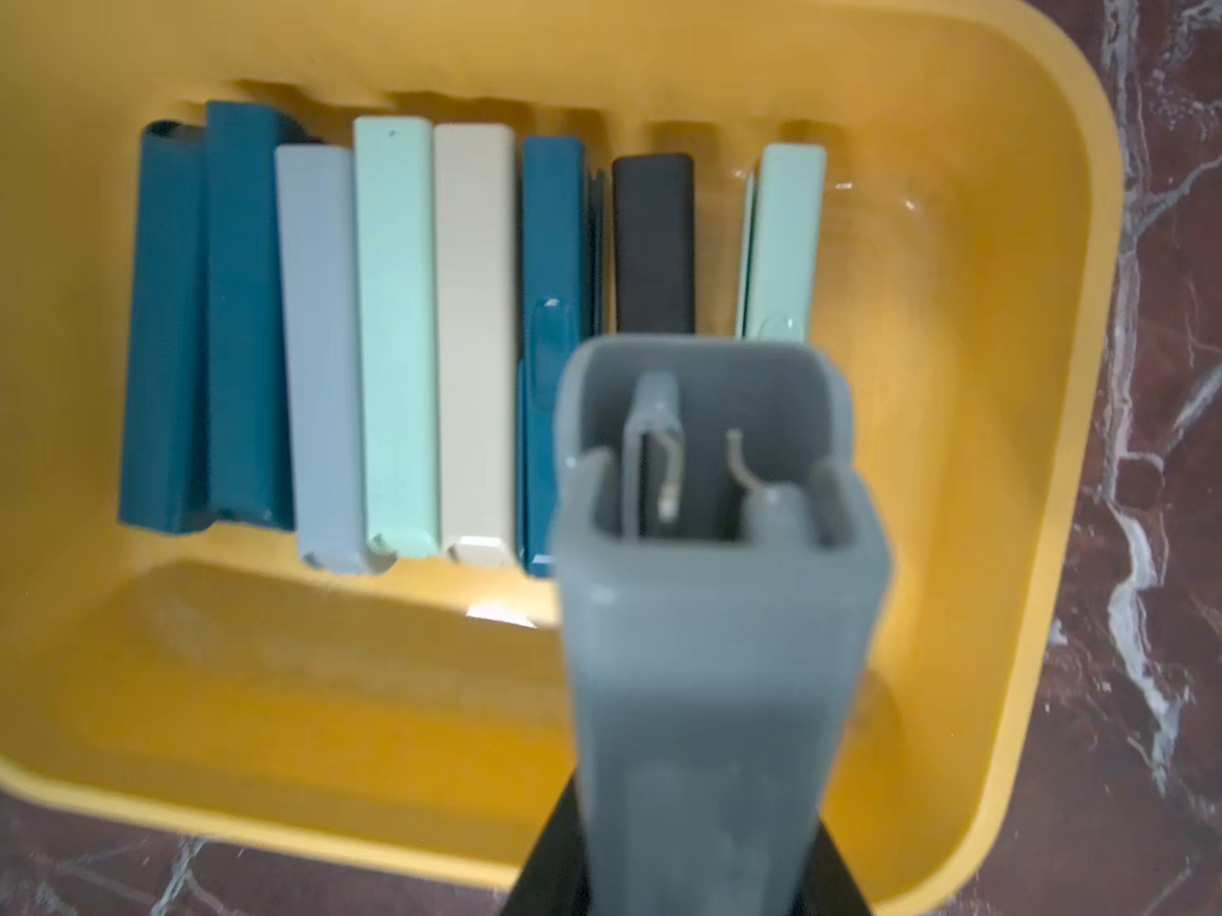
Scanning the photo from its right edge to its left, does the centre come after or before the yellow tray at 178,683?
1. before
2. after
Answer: 1
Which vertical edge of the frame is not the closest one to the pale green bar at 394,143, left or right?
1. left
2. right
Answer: 2
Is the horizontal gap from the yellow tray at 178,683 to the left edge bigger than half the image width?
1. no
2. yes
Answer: 1
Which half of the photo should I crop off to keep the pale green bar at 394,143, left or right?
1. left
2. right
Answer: 2
